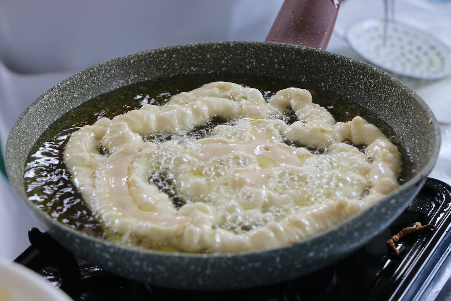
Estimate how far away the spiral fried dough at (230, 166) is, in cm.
92.5
